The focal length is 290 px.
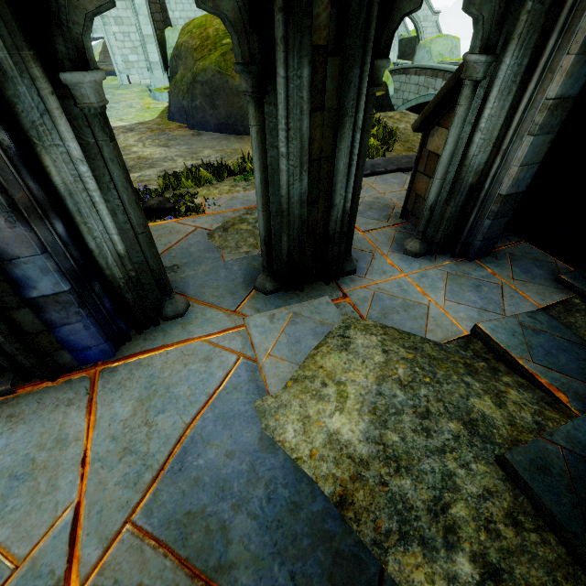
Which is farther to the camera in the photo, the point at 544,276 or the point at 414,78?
the point at 414,78

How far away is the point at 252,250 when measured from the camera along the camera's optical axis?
4242 mm

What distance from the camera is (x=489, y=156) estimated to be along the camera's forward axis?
3342 millimetres

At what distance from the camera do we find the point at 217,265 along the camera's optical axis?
398 centimetres

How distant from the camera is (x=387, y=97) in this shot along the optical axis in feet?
37.1

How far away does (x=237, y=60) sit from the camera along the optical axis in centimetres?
211

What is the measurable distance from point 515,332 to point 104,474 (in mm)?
3839

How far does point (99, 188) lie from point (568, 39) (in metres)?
4.15

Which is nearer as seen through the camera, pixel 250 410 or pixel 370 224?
pixel 250 410

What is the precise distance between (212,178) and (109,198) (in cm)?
449

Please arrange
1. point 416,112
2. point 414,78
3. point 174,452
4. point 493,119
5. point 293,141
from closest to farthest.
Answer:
point 174,452 < point 293,141 < point 493,119 < point 414,78 < point 416,112

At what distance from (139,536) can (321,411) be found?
145 centimetres

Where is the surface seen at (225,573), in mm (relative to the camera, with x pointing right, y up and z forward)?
(-404, -1686, 1760)

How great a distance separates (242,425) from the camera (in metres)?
2.41

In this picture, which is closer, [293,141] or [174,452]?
[174,452]

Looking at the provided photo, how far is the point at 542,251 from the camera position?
4246mm

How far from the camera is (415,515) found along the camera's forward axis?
1852mm

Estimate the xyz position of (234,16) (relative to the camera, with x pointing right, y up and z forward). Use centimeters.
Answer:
(-39, 183, 194)

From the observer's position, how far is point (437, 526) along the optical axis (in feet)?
5.90

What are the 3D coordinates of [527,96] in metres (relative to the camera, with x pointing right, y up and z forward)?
(2.27, 1.90, 2.83)

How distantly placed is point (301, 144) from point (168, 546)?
120 inches

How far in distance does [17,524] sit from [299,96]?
3.58 m

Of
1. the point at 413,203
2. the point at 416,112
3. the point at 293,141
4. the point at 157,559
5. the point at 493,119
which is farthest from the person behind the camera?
the point at 416,112
